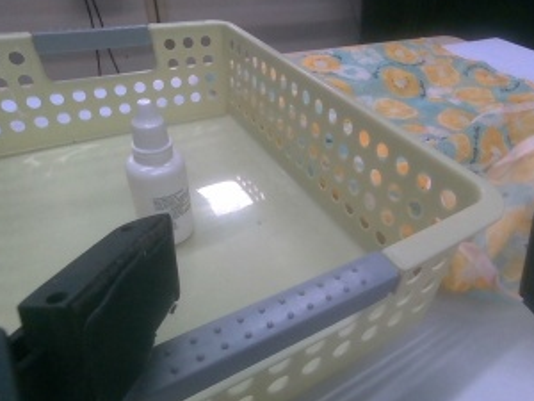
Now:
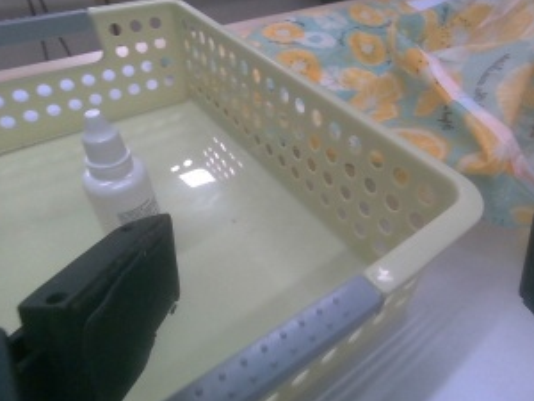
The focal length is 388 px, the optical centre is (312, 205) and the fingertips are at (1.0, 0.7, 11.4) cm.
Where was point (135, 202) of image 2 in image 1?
[170, 189]
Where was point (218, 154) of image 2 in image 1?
[249, 163]
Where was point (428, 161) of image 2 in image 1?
[451, 165]
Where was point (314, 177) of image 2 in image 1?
[340, 186]
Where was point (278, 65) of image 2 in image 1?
[315, 78]
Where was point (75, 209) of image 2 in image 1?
[113, 199]
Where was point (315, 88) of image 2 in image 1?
[348, 99]
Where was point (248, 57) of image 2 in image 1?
[287, 72]
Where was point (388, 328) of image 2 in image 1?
[400, 338]
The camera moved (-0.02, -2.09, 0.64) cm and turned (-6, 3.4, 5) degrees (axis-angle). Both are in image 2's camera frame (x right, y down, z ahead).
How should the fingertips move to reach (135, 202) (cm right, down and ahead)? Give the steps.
In image 1: (170, 189)
Lens distortion: small
Without the rotation = (170, 189) rotated by (6, -3.4, -5) degrees = (139, 161)
Parallax in y = 161 - 202 = -41 px
Pixels from centre = 161 - 205 = -44 px
Depth = (focal length · move down - pixels from centre · move ahead) / parallax = (388 · (-2.09) - (-44) · 0.64) / (-41) = (-810.92 - (-28.16)) / (-41) = -782.76 / (-41) = 19.1 cm
Right of the camera = (x - centre x) · depth / focal length = (135 - 312) · 19.1 / 388 = -8.7 cm
Down from the camera = (y - centre y) · depth / focal length = (202 - 205) · 19.1 / 388 = -0.1 cm
Offset = (right, down, depth) - fingertips = (-8.7, -0.1, 19.1) - (1.0, 0.7, 11.4) = (-9.7, -0.8, 7.7) cm
Would the fingertips close on that exact spot? no
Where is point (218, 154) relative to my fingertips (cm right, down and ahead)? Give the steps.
In image 1: (249, 163)
Lens distortion: small
Without the rotation = (249, 163) rotated by (6, -3.4, -5) degrees = (219, 127)
Parallax in y = 127 - 154 = -27 px
Pixels from centre = 127 - 205 = -78 px
Depth = (focal length · move down - pixels from centre · move ahead) / parallax = (388 · (-2.09) - (-78) · 0.64) / (-27) = (-810.92 - (-49.92)) / (-27) = -761 / (-27) = 28.2 cm
Right of the camera = (x - centre x) · depth / focal length = (218 - 312) · 28.2 / 388 = -6.8 cm
Down from the camera = (y - centre y) · depth / focal length = (154 - 205) · 28.2 / 388 = -3.7 cm
Offset = (right, down, depth) - fingertips = (-6.8, -3.7, 28.2) - (1.0, 0.7, 11.4) = (-7.8, -4.4, 16.8) cm
Would the fingertips close on that exact spot? no
